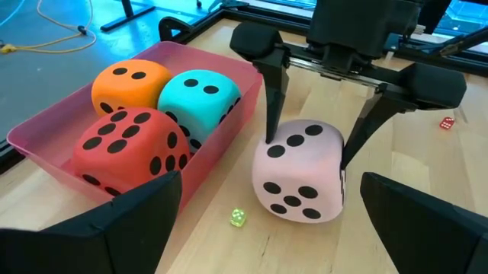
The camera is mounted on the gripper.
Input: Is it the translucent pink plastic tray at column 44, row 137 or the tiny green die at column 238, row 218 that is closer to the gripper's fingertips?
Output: tiny green die
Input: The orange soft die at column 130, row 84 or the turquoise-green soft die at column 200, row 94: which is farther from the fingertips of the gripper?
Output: orange soft die
